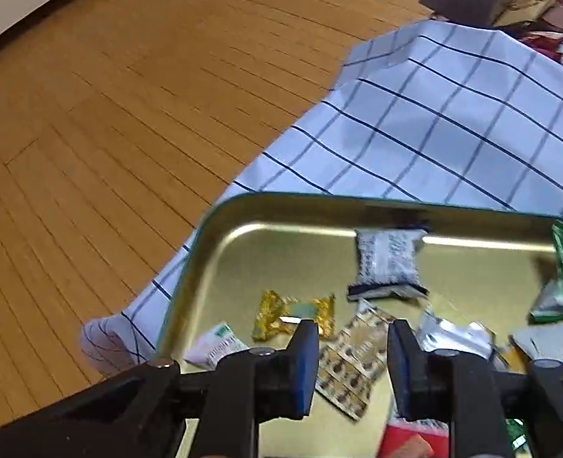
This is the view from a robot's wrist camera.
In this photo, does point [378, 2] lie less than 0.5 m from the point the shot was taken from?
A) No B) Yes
A
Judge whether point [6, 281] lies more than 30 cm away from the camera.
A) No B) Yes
B
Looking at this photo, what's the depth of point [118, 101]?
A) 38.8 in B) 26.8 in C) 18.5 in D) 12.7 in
A
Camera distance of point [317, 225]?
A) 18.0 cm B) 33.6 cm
B
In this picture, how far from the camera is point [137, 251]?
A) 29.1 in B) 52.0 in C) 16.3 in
A
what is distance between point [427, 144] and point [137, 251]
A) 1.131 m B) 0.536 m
B
